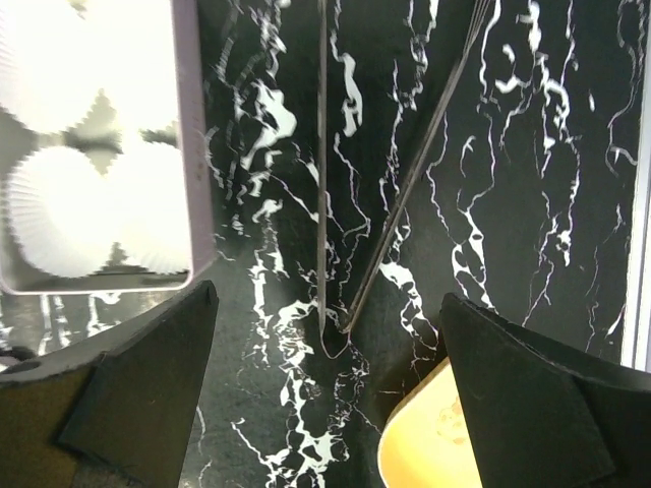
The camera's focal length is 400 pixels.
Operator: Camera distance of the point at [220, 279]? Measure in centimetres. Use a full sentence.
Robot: Looking through the camera, the point at [220, 279] is about 28.9 centimetres away.
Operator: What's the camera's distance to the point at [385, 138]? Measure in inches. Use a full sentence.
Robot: The camera is separated from the point at [385, 138] by 10.9 inches.
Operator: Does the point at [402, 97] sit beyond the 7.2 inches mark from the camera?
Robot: yes
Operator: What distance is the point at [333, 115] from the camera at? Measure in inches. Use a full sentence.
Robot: The range from the camera to the point at [333, 115] is 10.7 inches.
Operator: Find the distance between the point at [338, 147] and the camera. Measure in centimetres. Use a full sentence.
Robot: The point at [338, 147] lies at roughly 27.6 centimetres from the camera.
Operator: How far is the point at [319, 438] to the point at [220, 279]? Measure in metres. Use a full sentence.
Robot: The direct distance between the point at [319, 438] and the point at [220, 279] works out to 0.150 metres.
